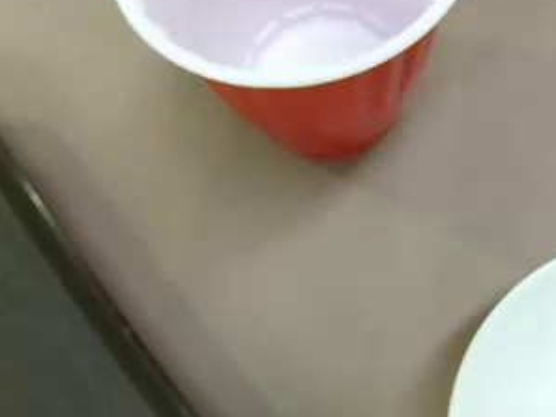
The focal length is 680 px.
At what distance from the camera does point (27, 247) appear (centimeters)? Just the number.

24.6

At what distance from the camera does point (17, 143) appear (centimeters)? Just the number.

26.2

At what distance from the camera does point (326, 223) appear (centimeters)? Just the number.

24.9

